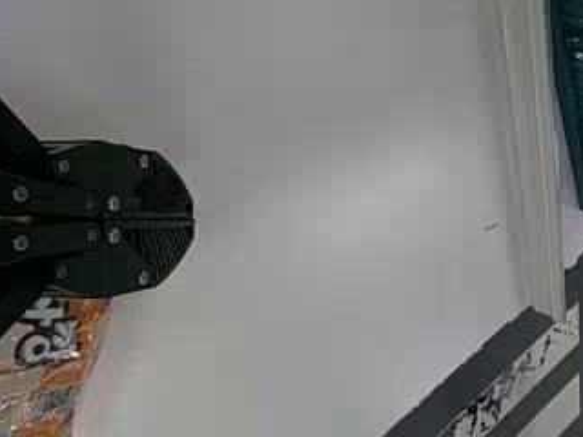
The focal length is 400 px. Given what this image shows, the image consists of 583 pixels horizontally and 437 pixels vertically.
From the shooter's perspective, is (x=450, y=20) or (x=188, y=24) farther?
(x=450, y=20)

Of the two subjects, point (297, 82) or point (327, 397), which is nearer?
point (297, 82)

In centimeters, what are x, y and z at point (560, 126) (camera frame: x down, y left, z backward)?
(-8.5, -24.9, -34.8)

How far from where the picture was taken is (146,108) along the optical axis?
199 millimetres

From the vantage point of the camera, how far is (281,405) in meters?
0.31

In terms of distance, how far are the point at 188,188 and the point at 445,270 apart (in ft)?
0.78

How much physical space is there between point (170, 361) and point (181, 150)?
0.13m

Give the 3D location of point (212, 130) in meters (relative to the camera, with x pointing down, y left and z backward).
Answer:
(-0.048, 0.042, -0.216)

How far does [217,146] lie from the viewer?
0.22 m

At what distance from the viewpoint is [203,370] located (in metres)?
0.27

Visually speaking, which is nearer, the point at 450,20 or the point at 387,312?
the point at 450,20

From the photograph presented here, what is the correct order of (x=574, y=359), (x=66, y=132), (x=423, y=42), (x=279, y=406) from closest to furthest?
(x=66, y=132) < (x=423, y=42) < (x=279, y=406) < (x=574, y=359)

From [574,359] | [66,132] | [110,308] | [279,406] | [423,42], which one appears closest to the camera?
[66,132]

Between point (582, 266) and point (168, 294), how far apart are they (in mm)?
2482

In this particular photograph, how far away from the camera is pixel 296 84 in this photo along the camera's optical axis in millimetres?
228

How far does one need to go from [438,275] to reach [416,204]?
0.264ft

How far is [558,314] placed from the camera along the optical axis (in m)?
0.39

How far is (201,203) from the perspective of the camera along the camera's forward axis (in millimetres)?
227

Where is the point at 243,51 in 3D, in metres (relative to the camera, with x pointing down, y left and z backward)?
(-0.088, 0.025, -0.210)

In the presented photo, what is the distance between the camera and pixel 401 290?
328 millimetres

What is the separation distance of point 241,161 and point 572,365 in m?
3.08

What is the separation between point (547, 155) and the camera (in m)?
0.30

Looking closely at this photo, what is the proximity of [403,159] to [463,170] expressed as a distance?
0.218ft
